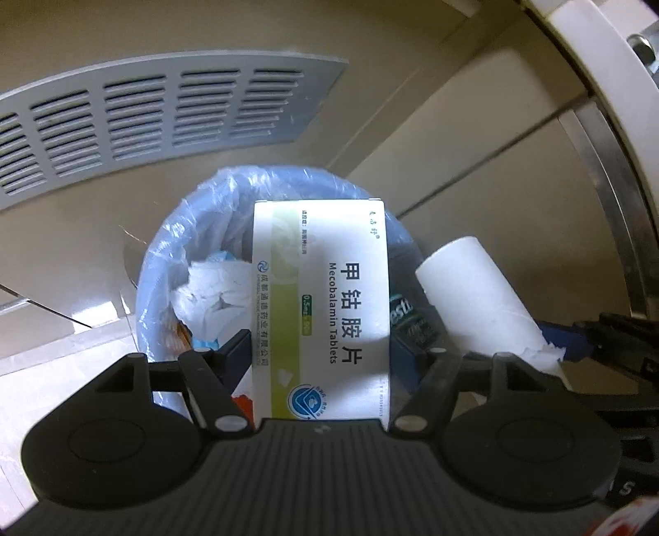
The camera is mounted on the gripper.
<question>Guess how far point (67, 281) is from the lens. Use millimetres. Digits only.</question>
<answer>252</answer>
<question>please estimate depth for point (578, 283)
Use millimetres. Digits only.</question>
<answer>159</answer>
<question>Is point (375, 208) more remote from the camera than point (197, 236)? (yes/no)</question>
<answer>no</answer>
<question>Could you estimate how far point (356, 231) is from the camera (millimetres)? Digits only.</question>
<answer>146</answer>
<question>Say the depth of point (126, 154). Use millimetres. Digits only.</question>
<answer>142</answer>
